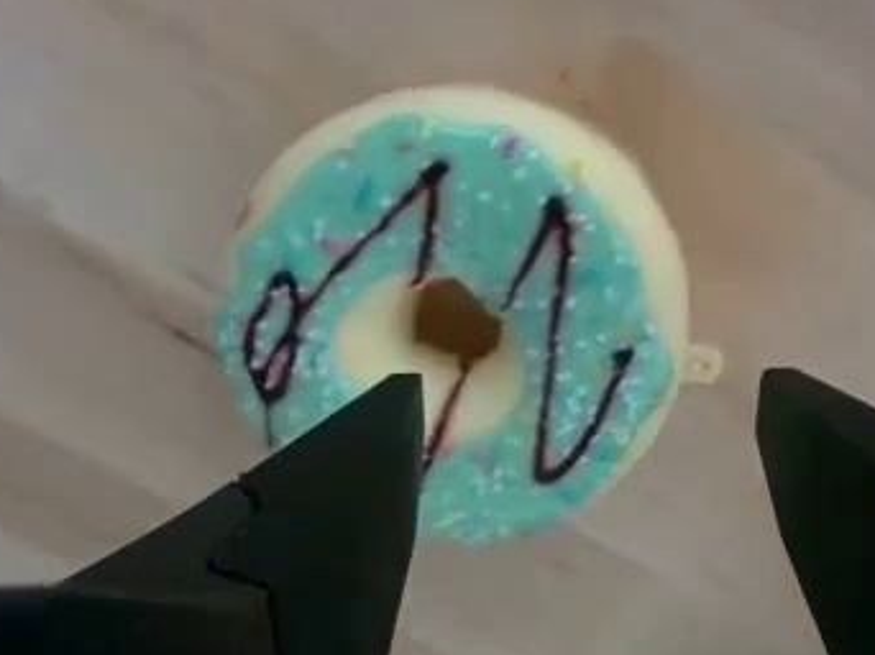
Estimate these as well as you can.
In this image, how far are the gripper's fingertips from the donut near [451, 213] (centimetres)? Roughly 4.2cm.
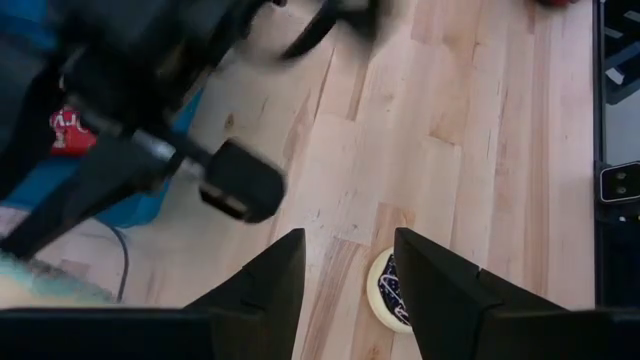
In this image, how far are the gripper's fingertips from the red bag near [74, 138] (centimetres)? Roughly 28.3cm.
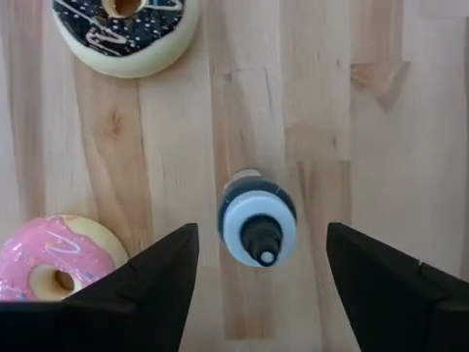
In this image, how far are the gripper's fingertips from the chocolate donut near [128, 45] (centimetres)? Roughly 12.8cm.
